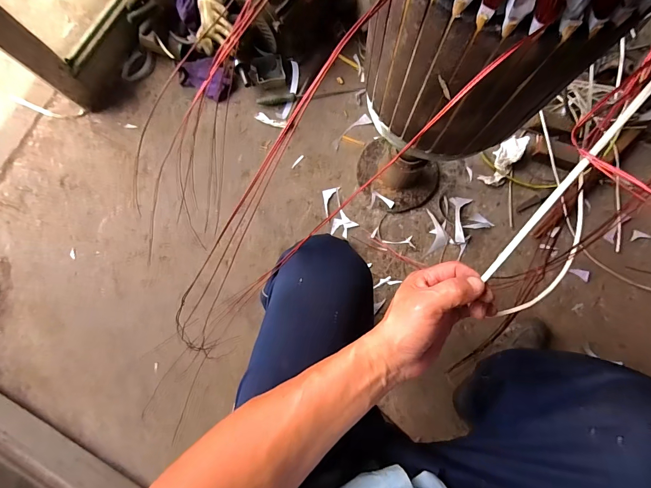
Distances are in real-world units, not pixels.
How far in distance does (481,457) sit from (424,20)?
46.7cm

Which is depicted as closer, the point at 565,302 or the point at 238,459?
the point at 238,459

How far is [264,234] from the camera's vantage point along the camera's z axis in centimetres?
86.9

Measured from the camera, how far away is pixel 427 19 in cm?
27.4

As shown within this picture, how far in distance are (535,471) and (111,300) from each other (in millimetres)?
907

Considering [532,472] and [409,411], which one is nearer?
[532,472]

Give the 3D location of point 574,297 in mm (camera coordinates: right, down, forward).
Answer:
(608, 130, 824)

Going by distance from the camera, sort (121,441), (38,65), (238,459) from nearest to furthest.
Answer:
(238,459) → (38,65) → (121,441)

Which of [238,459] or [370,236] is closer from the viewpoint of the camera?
[238,459]

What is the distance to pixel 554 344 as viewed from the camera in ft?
2.703

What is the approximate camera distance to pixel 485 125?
366 mm

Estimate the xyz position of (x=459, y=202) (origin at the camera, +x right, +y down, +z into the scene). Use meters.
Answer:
(0.340, -0.106, 0.857)

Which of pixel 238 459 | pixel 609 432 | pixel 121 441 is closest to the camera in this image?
pixel 238 459

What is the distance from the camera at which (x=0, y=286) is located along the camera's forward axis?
83.7cm

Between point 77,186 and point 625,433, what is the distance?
44.28 inches

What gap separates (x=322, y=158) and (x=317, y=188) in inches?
3.25

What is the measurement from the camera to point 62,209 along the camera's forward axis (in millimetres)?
851

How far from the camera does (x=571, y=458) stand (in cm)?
35.4

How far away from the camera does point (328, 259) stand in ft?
1.208

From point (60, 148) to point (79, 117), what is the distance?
0.095 metres

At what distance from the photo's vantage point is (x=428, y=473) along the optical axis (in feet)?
1.277

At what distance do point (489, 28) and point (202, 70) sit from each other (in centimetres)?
82.1

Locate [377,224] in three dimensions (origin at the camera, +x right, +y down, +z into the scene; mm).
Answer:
(134, -50, 860)
